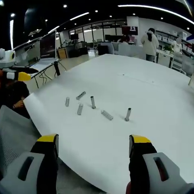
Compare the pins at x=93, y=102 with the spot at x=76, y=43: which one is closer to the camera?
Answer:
the pins at x=93, y=102
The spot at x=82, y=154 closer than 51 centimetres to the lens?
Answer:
yes
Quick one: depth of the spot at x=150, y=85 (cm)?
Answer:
45.1 centimetres
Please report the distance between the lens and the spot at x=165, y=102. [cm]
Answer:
32.7 centimetres
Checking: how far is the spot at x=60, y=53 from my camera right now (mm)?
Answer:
4377 millimetres
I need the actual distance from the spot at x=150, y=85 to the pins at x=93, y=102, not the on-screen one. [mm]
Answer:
376 millimetres
